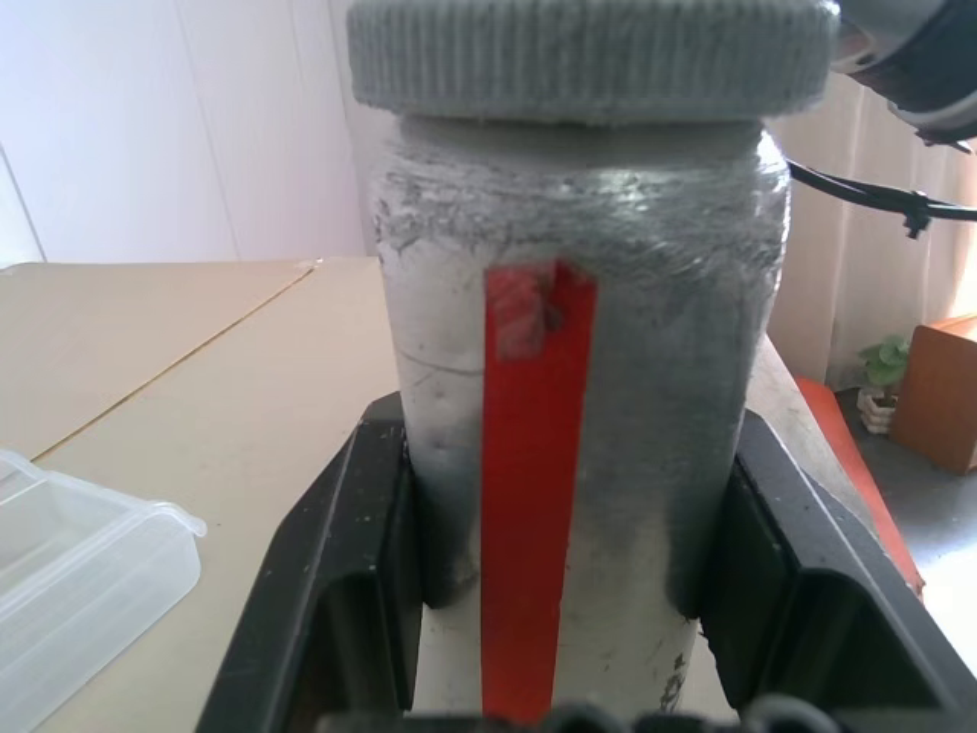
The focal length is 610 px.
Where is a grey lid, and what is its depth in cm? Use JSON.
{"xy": [619, 61], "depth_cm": 5.2}
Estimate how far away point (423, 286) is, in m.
0.061
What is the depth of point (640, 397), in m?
0.059
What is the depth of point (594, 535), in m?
0.065
